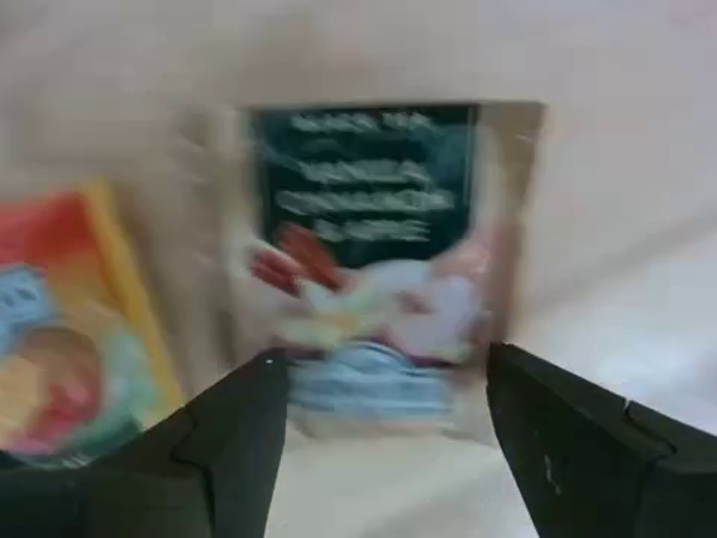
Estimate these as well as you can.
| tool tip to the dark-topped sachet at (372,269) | 0.024 m |
